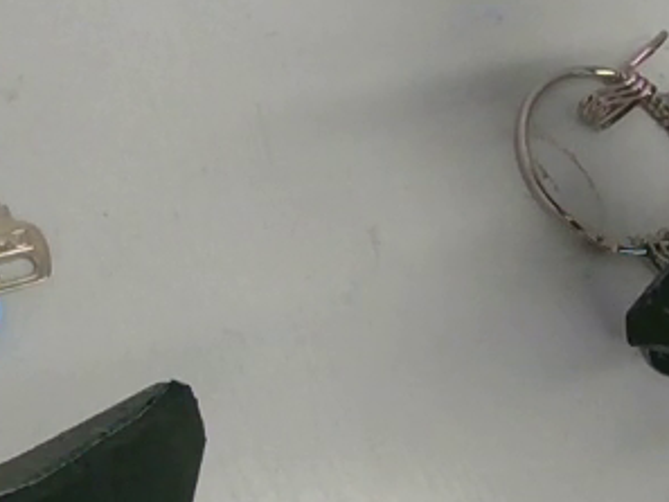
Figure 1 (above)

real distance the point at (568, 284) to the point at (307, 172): 0.10 meters
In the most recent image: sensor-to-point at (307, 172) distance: 0.34 meters
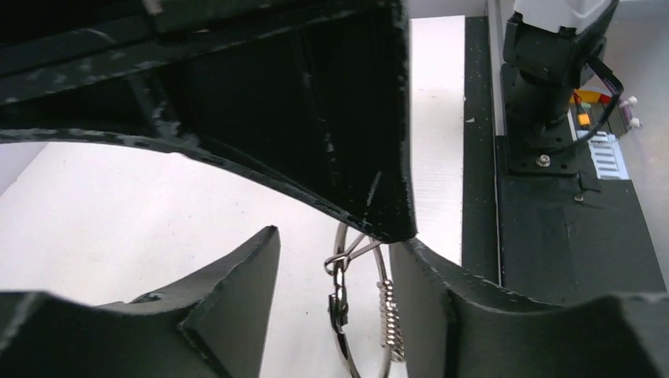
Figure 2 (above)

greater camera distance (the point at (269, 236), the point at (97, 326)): The point at (269, 236)
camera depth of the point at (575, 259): 0.32 meters
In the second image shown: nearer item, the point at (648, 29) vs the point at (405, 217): The point at (405, 217)
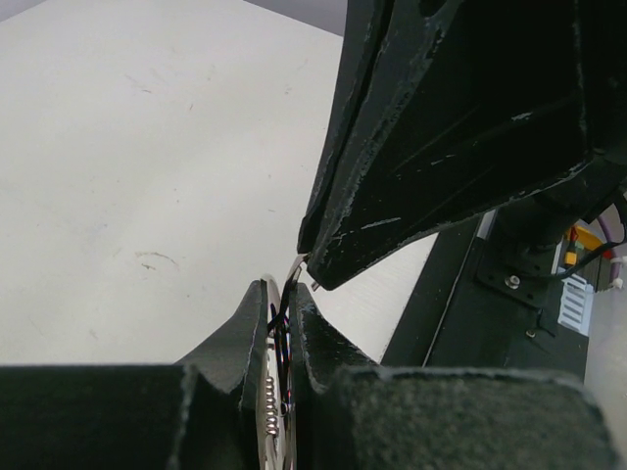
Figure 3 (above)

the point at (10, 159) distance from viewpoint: 0.46 meters
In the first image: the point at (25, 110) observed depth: 0.32 meters
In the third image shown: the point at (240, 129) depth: 0.53 meters
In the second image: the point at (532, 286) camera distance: 0.32 meters
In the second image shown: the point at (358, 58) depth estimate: 0.08 meters
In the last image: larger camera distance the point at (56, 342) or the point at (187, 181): The point at (187, 181)
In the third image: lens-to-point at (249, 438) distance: 0.05 meters
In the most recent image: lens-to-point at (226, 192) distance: 0.47 meters
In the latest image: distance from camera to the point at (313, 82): 0.61 meters
